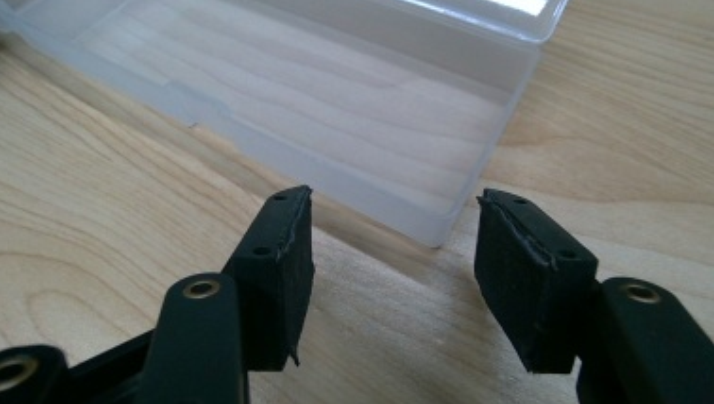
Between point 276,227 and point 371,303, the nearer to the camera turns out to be point 276,227.
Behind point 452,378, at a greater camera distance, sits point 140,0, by 8.1 cm.
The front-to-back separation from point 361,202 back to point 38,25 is 4.9 cm.
